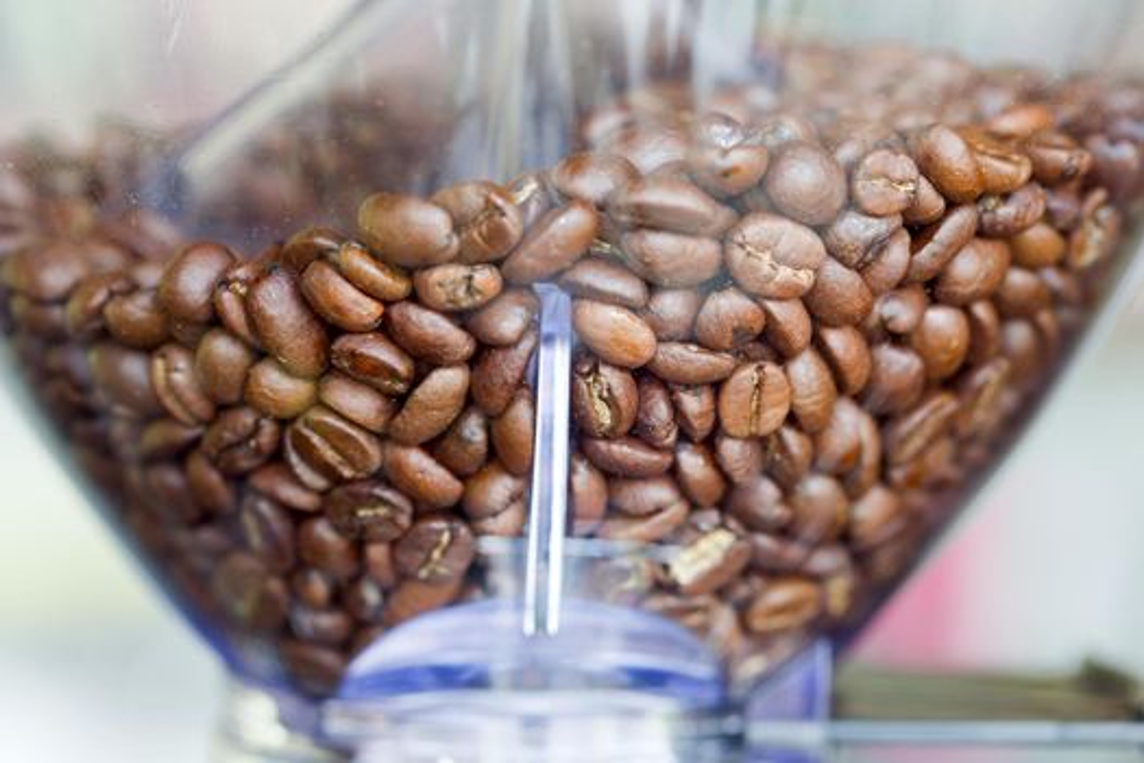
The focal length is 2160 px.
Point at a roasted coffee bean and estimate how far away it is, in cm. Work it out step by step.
Position in the image: (667, 208)
Edge pixels: (609, 199), (733, 216)
Apparent span = √((733 − 609)² + (216 − 199)²) = 125 px
Physical span ≈ 1.1 cm
Depth = focal length × physical span / apparent span = 2160 × 1.1 / 125 = 19.0 cm
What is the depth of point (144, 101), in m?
0.218
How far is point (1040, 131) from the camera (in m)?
0.219
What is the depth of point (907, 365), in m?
0.216
